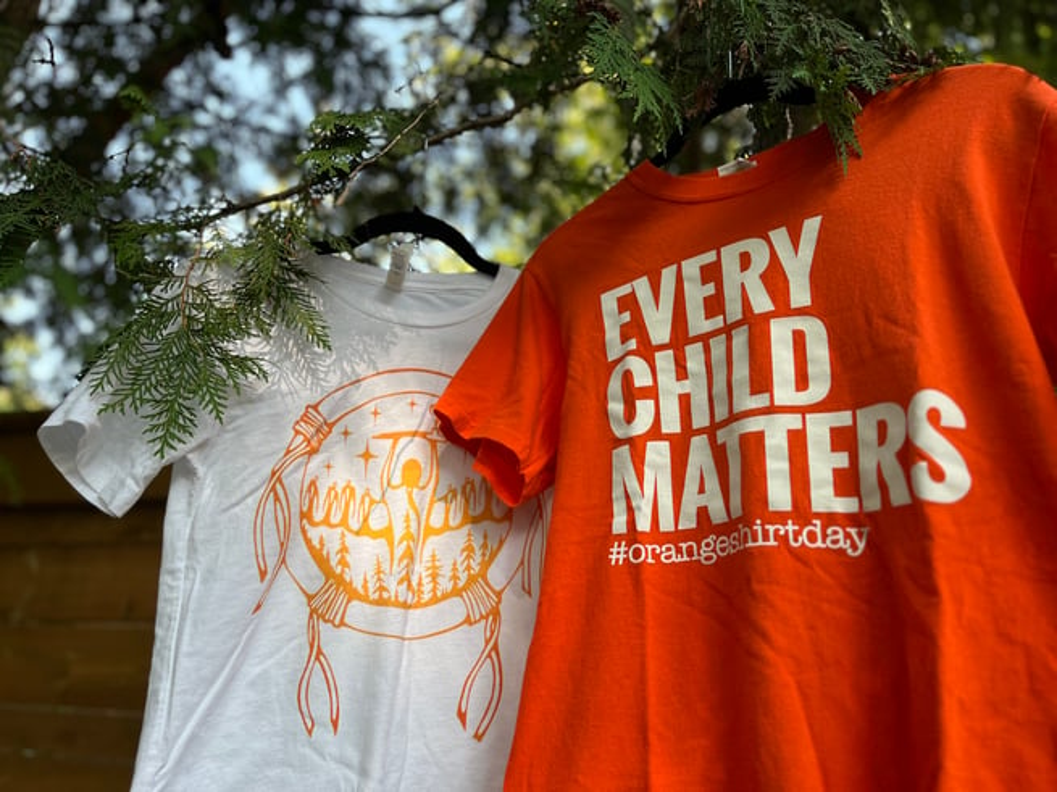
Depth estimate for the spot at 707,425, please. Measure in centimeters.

Around 119.2 cm.

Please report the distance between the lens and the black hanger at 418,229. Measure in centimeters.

Around 144.6 cm.

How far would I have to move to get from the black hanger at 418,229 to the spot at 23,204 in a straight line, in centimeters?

Around 36.4 cm.

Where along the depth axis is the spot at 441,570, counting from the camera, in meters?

Around 1.307 m.

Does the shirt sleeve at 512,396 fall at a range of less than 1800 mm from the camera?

Yes.

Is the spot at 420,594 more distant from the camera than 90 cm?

Yes.

